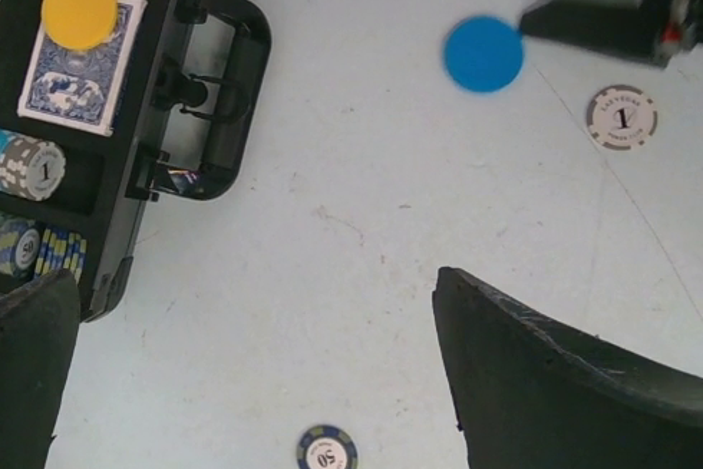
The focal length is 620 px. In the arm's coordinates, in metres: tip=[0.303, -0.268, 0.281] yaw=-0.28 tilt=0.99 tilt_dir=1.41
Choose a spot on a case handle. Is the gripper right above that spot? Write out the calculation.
Case handle: pixel (201, 184)
Going straight down, the gripper lands at: (335, 274)
Gap right in the picture: about -0.085 m
Gap up in the picture: about 0.061 m
Picture right, in the arm's axes = (cos(yaw), sin(yaw)) = (cos(-0.28), sin(-0.28)) = (0.961, -0.276)
Picture up, in the arm's axes = (-sin(yaw), cos(yaw)) = (0.276, 0.961)
Move = gap right * picture right + gap up * picture up = -0.085 * (0.961, -0.276) + 0.061 * (0.276, 0.961) = (-0.065, 0.082) m
Goal = tip + move = (0.303, -0.268) + (-0.065, 0.082) = (0.238, -0.186) m
Distance to move = sqrt((-0.065)^2 + 0.082^2) = 0.105 m
Lined up (within 0.02 m)? 0.105 >= 0.02, so no
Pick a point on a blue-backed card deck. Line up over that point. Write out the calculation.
Blue-backed card deck: pixel (73, 78)
Going straight down, the gripper lands at: (335, 274)
Gap right in the picture: about -0.160 m
Gap up in the picture: about 0.127 m
Picture right, in the arm's axes = (cos(yaw), sin(yaw)) = (cos(-0.28), sin(-0.28)) = (0.961, -0.276)
Picture up, in the arm's axes = (-sin(yaw), cos(yaw)) = (0.276, 0.961)
Move = gap right * picture right + gap up * picture up = -0.160 * (0.961, -0.276) + 0.127 * (0.276, 0.961) = (-0.119, 0.166) m
Goal = tip + move = (0.303, -0.268) + (-0.119, 0.166) = (0.184, -0.102) m
Distance to move = sqrt((-0.119)^2 + 0.166^2) = 0.204 m
Lined up before moving (within 0.02 m)? 0.204 >= 0.02, so no
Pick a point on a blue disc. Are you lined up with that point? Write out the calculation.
Blue disc: pixel (484, 49)
Going straight down, the gripper lands at: (335, 274)
Gap right in the picture: about 0.101 m
Gap up in the picture: about 0.145 m
Picture right, in the arm's axes = (cos(yaw), sin(yaw)) = (cos(-0.28), sin(-0.28)) = (0.961, -0.276)
Picture up, in the arm's axes = (-sin(yaw), cos(yaw)) = (0.276, 0.961)
Move = gap right * picture right + gap up * picture up = 0.101 * (0.961, -0.276) + 0.145 * (0.276, 0.961) = (0.137, 0.111) m
Goal = tip + move = (0.303, -0.268) + (0.137, 0.111) = (0.440, -0.157) m
Distance to move = sqrt(0.137^2 + 0.111^2) = 0.176 m
Lined up (within 0.02 m)? 0.176 >= 0.02, so no
